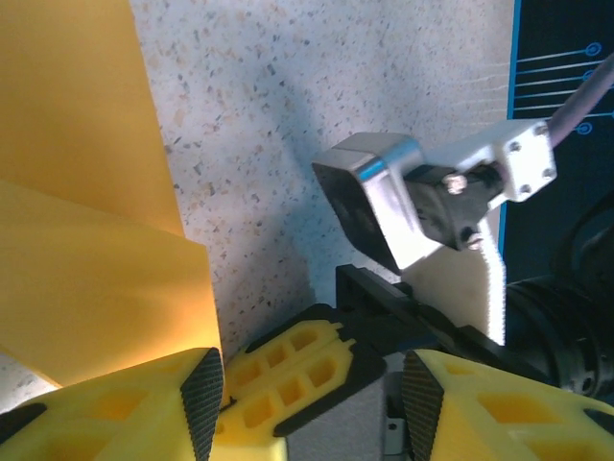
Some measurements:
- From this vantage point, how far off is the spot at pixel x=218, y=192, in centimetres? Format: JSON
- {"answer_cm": 13.4}
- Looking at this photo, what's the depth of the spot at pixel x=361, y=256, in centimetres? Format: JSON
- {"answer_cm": 22.3}
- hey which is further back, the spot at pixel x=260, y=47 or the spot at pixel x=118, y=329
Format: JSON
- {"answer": "spot at pixel x=260, y=47"}
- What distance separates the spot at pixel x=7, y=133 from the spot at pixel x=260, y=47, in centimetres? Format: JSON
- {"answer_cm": 9.2}
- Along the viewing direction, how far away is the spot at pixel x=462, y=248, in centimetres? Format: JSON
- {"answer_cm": 10.6}
